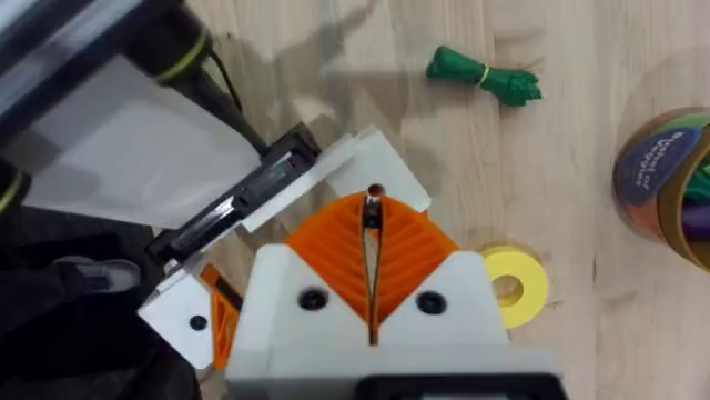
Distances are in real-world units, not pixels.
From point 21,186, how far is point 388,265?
4.65 inches

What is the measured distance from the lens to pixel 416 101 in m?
0.38

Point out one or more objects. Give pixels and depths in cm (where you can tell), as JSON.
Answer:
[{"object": "green vegetable", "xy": [485, 78], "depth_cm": 35.8}, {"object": "small dark screw", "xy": [374, 206]}]

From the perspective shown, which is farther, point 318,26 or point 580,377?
point 580,377

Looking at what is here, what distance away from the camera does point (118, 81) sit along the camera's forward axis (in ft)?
0.38

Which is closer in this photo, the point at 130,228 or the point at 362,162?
the point at 362,162

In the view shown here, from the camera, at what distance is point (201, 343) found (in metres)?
0.24

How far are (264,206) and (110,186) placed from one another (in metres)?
0.07

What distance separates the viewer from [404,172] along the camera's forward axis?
0.723 ft

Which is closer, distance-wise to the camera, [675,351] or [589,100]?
[589,100]

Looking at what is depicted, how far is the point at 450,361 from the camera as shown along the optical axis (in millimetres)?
110

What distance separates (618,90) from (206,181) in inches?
15.17

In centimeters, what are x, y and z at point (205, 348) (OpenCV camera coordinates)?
(-9.1, 9.1, 24.1)

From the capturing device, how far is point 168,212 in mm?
185

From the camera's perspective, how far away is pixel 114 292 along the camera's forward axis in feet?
4.47

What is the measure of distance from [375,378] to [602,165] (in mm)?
389

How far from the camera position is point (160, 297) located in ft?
0.76

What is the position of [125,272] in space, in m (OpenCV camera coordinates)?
(-0.765, 0.258, 1.329)
